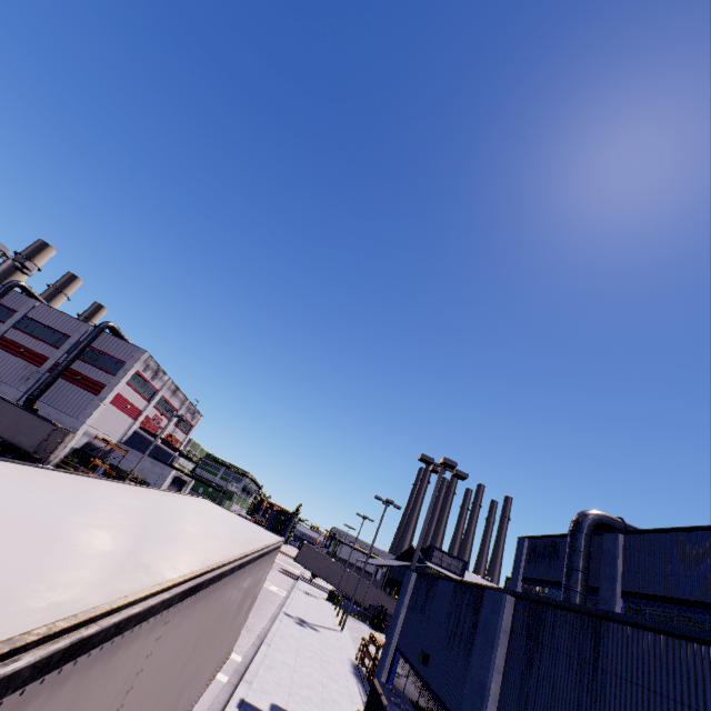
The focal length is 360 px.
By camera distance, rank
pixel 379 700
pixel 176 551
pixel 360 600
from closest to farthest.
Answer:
pixel 176 551 → pixel 379 700 → pixel 360 600

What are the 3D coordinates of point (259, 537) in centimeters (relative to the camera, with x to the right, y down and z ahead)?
(-217, 410, 803)

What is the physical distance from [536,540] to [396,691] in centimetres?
1616

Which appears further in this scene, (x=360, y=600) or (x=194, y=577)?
(x=360, y=600)

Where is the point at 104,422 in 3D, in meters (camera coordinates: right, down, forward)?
(-29.42, 7.89, 41.75)

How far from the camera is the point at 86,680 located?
207cm

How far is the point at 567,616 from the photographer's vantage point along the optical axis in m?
5.62

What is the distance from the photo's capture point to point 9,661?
1438 millimetres

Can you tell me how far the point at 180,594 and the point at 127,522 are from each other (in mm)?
1379

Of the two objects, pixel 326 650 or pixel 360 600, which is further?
pixel 360 600

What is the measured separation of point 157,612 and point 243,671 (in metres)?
13.3

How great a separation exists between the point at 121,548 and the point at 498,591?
7410 millimetres

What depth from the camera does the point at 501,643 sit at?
677cm

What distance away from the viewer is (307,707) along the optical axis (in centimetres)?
1146

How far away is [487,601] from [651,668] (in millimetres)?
4069

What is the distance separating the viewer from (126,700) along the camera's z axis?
288cm

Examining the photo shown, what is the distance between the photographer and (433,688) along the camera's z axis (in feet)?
29.1

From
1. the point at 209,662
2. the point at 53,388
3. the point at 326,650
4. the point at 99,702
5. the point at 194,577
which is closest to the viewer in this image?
the point at 99,702

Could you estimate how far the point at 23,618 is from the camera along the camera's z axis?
1597mm

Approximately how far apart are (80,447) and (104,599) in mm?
48374

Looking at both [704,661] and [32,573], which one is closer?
[32,573]

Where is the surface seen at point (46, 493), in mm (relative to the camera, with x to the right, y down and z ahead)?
(-3095, 1384, 3557)

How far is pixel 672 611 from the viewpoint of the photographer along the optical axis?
12.4 meters
